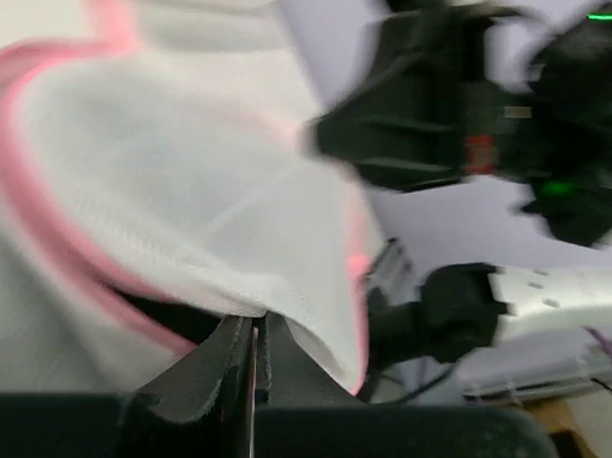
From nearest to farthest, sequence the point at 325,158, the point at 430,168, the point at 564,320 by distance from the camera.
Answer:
the point at 325,158
the point at 430,168
the point at 564,320

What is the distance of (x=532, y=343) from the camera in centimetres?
79.1

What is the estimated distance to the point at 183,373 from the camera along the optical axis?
8.6cm

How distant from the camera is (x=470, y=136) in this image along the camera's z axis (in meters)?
0.249

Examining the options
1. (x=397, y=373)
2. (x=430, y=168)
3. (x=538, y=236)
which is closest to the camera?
(x=430, y=168)

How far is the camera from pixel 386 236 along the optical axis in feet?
2.714

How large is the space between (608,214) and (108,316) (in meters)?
0.317

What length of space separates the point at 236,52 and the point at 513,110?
13.95 inches

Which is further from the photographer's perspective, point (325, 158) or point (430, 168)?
point (430, 168)

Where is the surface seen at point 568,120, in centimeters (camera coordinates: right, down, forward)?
(15.9, -6.6, 30.5)

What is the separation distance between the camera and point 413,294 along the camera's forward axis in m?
0.784

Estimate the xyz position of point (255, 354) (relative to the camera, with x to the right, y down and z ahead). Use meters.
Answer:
(-0.010, 0.026, 0.098)

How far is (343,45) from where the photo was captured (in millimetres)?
757

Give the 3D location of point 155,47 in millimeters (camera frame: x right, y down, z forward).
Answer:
(-131, -157, 417)

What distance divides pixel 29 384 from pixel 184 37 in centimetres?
36.1

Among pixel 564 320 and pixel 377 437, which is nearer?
pixel 377 437

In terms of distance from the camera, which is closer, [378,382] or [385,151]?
[385,151]

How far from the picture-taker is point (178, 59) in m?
0.441

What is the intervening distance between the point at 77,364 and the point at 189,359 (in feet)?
0.553

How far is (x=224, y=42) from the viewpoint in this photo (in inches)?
21.08

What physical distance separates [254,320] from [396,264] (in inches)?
26.02

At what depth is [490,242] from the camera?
76.6cm

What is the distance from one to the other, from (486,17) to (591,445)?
2.899 feet
